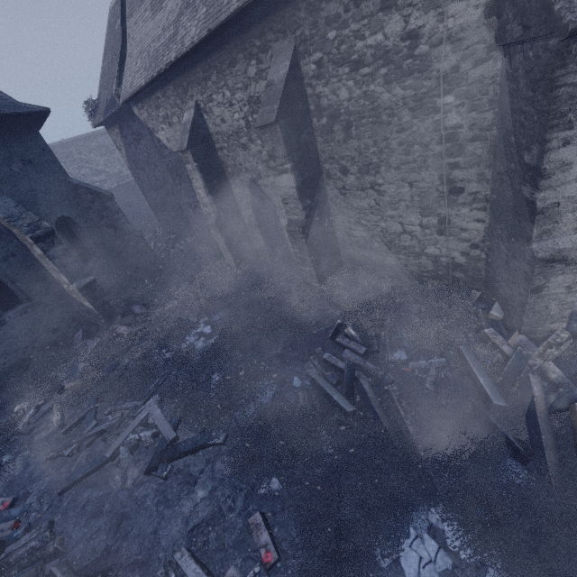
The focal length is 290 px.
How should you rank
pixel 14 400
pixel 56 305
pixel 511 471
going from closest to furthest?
1. pixel 511 471
2. pixel 14 400
3. pixel 56 305

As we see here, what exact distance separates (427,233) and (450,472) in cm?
469

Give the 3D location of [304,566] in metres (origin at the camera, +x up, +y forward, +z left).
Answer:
(-3.46, 3.59, -0.20)

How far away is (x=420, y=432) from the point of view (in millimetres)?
4457

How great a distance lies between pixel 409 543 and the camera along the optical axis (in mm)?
3658

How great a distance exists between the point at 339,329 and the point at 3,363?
10.8 metres

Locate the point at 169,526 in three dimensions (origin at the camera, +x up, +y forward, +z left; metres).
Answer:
(-3.85, 4.68, 1.92)

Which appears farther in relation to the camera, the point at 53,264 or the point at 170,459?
the point at 53,264

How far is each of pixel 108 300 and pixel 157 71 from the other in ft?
24.7

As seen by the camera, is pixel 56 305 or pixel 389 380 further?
pixel 56 305

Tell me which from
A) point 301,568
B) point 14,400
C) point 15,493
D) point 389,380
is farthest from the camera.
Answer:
point 14,400

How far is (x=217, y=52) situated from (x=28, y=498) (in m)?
11.1

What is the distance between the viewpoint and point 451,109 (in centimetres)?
497

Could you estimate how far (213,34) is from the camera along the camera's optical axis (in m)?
6.99

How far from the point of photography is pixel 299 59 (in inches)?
244

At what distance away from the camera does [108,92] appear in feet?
46.7

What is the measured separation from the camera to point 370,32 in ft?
16.7

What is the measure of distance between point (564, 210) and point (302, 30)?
5739mm

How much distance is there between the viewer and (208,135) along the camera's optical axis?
955 centimetres

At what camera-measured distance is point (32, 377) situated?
8.93m

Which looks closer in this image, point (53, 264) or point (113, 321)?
point (53, 264)

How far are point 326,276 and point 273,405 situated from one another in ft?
13.7

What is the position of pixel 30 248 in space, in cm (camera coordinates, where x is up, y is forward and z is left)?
(123, 882, 790)
